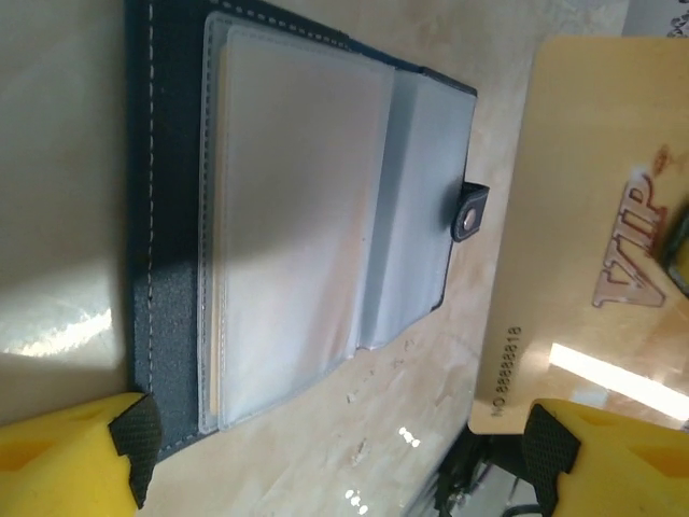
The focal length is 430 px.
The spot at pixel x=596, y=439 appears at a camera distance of 7.0 centimetres.
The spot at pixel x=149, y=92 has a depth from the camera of 7.5 centimetres.
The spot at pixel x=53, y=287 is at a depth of 7.6 centimetres.
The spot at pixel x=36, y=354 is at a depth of 7.6 centimetres.
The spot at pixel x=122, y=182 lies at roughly 8.0 centimetres from the camera.
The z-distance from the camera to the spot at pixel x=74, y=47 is 6.8 centimetres.
